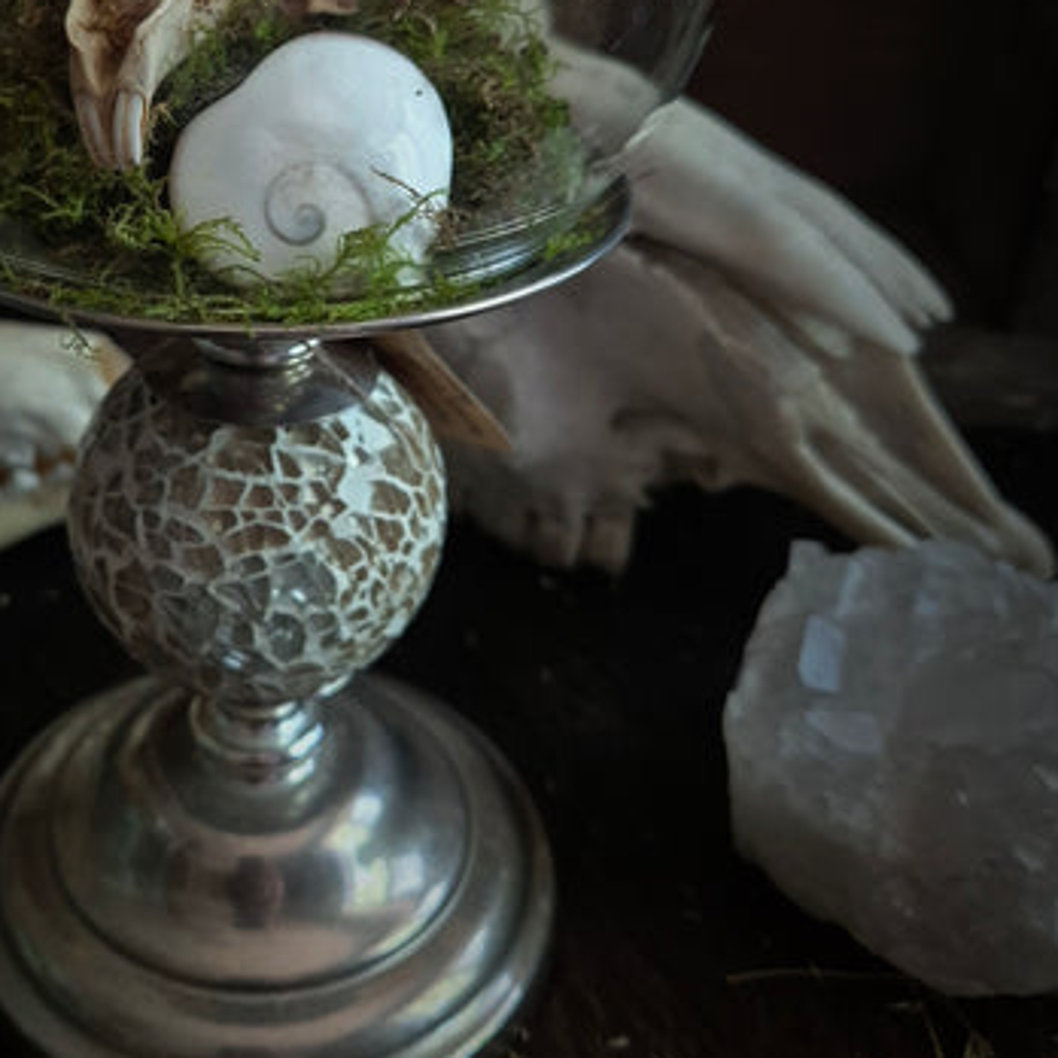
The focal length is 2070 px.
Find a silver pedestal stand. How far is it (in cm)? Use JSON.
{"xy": [259, 779], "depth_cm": 33.5}
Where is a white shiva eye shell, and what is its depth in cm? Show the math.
Position in the image: (314, 159)
Edges: (174, 211), (445, 107)
Size in pixels = sqrt((445 - 174)^2 + (211 - 107)^2) = 290 px
Physical size ≈ 3.6 cm
Depth = focal length * physical size / size in pixels = 2070 * 3.6 / 290 = 25.7 cm
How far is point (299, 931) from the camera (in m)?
0.322
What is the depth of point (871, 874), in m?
0.316
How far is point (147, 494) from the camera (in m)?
0.301
